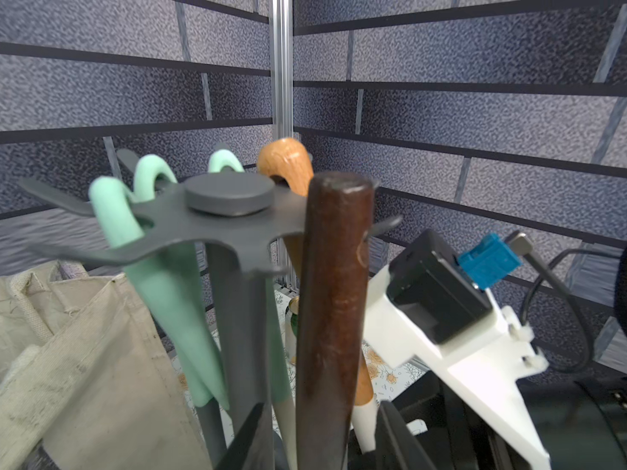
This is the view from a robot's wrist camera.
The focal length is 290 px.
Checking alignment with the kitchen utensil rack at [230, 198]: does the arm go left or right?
Left
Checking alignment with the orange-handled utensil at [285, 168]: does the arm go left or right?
Left
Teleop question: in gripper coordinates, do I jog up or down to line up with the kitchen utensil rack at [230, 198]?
Up
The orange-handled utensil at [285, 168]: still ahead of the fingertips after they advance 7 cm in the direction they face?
Nope
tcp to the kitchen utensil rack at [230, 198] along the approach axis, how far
1.4 cm
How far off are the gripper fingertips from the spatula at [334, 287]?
4.6 cm
